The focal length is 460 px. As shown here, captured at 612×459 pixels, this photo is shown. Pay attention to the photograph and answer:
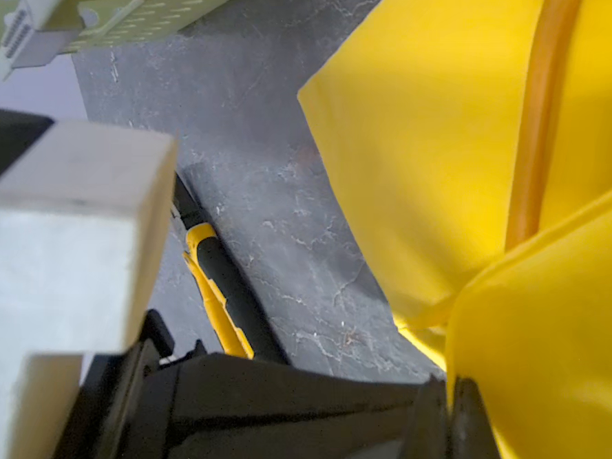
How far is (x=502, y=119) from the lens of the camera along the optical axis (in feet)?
0.40

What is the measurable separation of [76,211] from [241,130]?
0.20m

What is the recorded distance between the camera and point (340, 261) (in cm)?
22.8

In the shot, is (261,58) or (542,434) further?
(261,58)

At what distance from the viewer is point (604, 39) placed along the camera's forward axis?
8.7 centimetres

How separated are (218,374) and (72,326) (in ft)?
0.26

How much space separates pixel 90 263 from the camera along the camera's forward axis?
0.08 meters

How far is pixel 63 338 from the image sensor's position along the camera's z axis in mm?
88

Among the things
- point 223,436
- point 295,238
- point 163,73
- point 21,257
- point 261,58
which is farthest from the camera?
point 163,73

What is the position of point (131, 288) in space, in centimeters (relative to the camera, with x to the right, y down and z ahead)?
(-2.4, 0.7, 8.3)

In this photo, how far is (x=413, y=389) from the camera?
0.15 metres

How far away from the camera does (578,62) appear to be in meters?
0.09

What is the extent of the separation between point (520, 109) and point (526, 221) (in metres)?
0.03

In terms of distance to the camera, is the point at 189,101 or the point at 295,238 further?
the point at 189,101

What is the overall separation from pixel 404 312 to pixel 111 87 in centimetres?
38.0

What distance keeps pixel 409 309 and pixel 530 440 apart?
0.09 meters

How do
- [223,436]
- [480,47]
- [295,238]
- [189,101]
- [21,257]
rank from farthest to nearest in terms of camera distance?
[189,101] → [295,238] → [223,436] → [480,47] → [21,257]

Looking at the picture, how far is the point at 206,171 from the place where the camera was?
1.105ft

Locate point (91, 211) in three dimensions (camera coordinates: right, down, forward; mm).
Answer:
(-28, -3, 77)

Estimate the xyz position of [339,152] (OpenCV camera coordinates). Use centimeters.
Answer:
(1.4, -3.0, 19.6)

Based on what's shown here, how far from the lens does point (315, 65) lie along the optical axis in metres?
0.19

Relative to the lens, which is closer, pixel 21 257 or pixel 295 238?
pixel 21 257

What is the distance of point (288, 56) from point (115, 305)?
150mm
